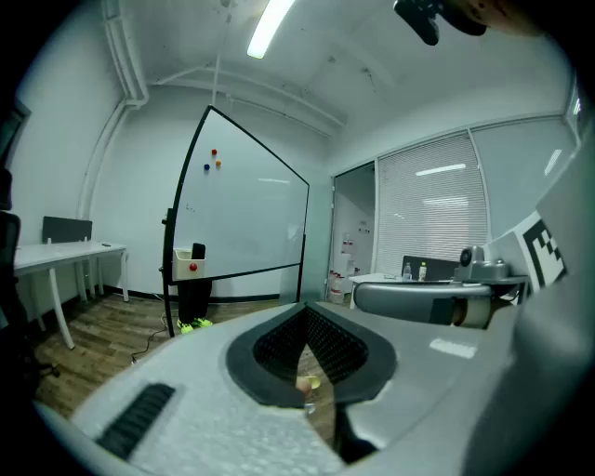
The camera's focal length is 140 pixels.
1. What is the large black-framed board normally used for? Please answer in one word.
Writing
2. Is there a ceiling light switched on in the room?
Yes, it is on.
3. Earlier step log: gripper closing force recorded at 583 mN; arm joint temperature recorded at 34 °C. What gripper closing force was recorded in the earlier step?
The recorded gripper closing force was 583 mN.
4. Which is the far one, point [302, 290] or the spot near [198, 252]?
point [302, 290]
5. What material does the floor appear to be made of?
Wood or wood-look planks
